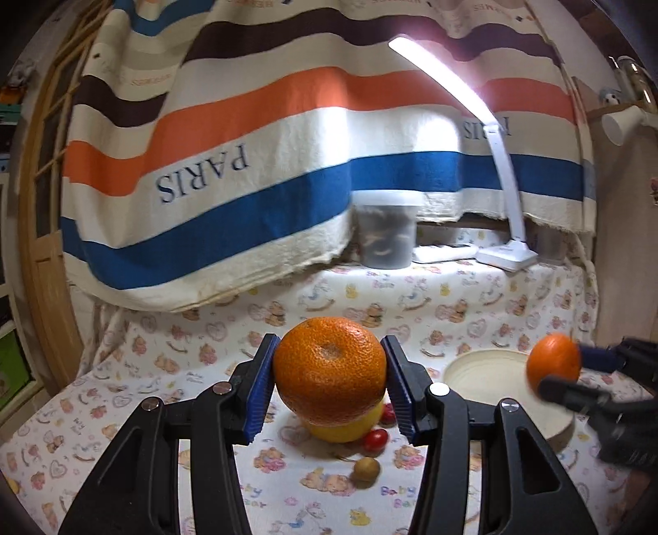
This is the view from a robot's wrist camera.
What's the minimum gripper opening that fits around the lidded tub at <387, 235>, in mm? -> 88 mm
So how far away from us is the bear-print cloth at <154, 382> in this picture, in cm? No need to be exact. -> 30 cm
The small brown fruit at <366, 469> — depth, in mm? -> 164 mm
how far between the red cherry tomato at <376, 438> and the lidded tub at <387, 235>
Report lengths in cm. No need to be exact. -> 25 cm
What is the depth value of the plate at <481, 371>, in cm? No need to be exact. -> 30 cm
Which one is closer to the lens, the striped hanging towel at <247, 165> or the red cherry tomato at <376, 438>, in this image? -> the red cherry tomato
